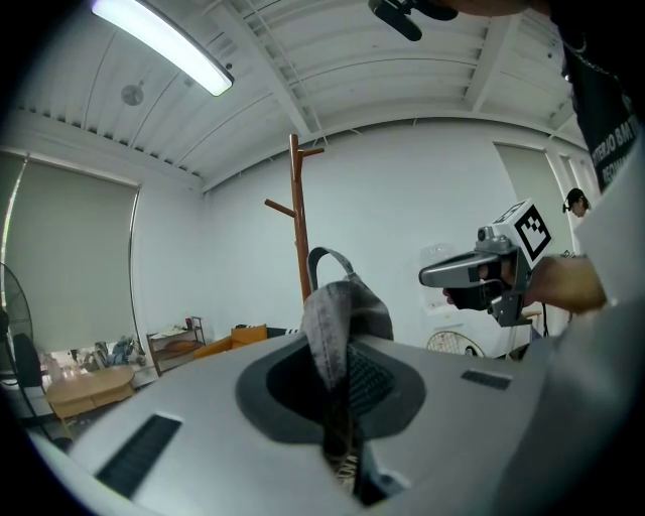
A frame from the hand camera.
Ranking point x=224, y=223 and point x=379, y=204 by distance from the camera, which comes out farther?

point x=224, y=223

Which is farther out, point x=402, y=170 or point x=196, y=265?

point x=196, y=265

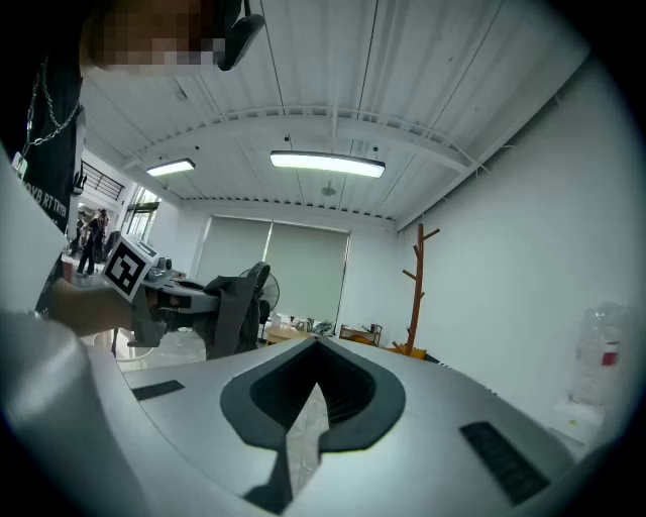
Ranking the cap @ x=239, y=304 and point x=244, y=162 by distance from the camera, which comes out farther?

point x=244, y=162

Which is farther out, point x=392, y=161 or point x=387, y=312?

point x=387, y=312

